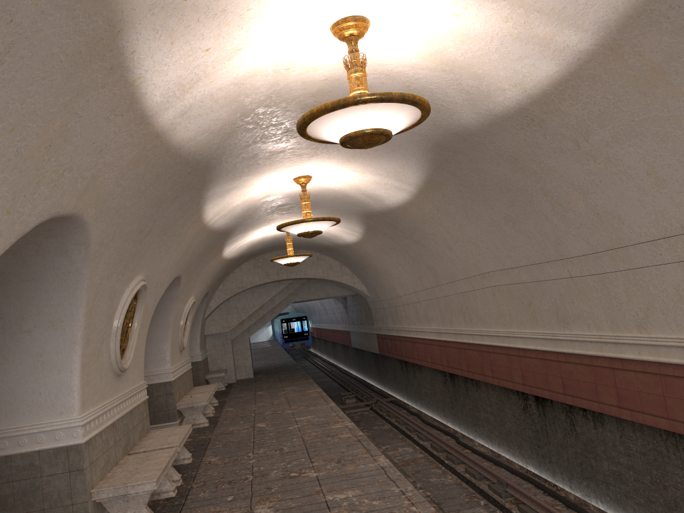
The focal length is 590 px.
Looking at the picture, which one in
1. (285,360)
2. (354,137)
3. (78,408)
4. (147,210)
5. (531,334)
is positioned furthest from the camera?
(285,360)

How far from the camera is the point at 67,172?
388cm

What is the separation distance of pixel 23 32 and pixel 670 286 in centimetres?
541

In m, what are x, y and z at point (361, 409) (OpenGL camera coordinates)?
(0.56, -4.53, -17.51)

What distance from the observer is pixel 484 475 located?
9.14 metres

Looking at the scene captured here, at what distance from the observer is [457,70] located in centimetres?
523

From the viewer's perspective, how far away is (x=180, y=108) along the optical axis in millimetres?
4657

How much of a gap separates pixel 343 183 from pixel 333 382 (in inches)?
678

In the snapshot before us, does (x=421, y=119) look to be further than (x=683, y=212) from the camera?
No

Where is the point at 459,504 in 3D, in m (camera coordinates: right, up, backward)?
(1.72, -3.62, -8.65)

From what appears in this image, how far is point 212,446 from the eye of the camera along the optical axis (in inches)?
375

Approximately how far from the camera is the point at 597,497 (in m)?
7.44

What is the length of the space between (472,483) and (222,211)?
5.79 metres

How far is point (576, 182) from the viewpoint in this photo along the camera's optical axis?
19.4 feet

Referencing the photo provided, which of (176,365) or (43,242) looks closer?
(43,242)

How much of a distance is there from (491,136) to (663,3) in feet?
8.77

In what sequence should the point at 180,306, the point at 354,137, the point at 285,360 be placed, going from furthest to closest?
the point at 285,360, the point at 180,306, the point at 354,137

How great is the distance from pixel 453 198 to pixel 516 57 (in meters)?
3.72

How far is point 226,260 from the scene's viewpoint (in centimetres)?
1478

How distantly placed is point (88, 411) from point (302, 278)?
13.0 m

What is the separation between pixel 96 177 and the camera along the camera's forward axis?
4.36 meters

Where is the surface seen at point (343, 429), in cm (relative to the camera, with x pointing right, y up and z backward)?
(3, -276, -945)
